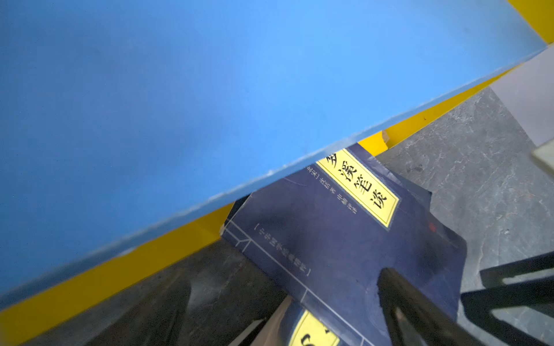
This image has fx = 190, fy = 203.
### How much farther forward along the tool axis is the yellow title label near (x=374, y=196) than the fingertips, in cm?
8.2cm in the pointing direction.

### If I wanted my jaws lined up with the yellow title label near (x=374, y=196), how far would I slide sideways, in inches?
It's 3.4in to the right.

